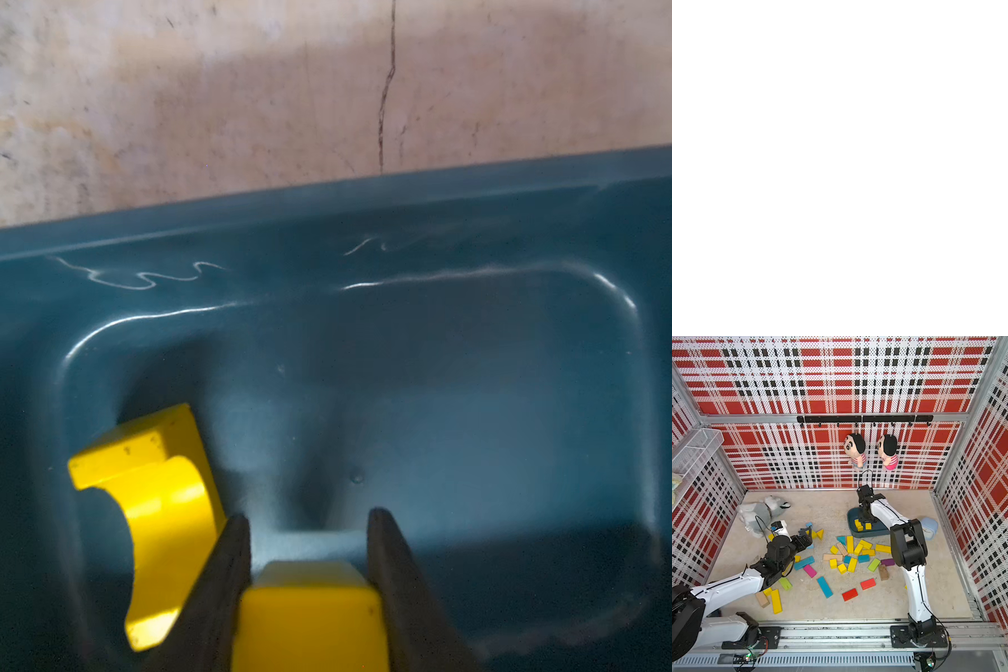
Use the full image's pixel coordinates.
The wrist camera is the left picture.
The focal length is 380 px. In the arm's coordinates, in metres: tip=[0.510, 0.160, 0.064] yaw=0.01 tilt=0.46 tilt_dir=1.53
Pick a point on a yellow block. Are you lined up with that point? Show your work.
Yellow block: at (308, 622)
Spot straight below the gripper: (306, 546)
Gap right in the picture ≈ 0.000 m
Gap up in the picture ≈ -0.003 m
Picture right, in the arm's axes = (cos(yaw), sin(yaw)) = (cos(0.01), sin(0.01)) = (1.000, 0.010)
Picture up, in the arm's axes = (-sin(yaw), cos(yaw)) = (-0.010, 1.000)
Move = gap right * picture right + gap up * picture up = 0.000 * (1.000, 0.010) + (-0.003) * (-0.010, 1.000) = (0.000, -0.003) m
Goal = tip + move = (0.510, 0.160) + (0.000, -0.003) = (0.510, 0.157) m
Length of the move = sqrt(0.000^2 + (-0.003)^2) = 0.003 m
Lined up (within 0.02 m)? 0.003 < 0.02, so yes
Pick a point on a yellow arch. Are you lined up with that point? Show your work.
Yellow arch: at (160, 505)
Spot straight below the gripper: (306, 546)
Gap right in the picture ≈ -0.044 m
Gap up in the picture ≈ 0.000 m
Picture right, in the arm's axes = (cos(yaw), sin(yaw)) = (cos(0.01), sin(0.01)) = (1.000, 0.010)
Picture up, in the arm's axes = (-sin(yaw), cos(yaw)) = (-0.010, 1.000)
Move = gap right * picture right + gap up * picture up = -0.044 * (1.000, 0.010) + 0.000 * (-0.010, 1.000) = (-0.044, 0.000) m
Goal = tip + move = (0.510, 0.160) + (-0.044, 0.000) = (0.466, 0.160) m
Length of the move = sqrt((-0.044)^2 + 0.000^2) = 0.044 m
Lined up (within 0.02 m)? 0.044 >= 0.02, so no
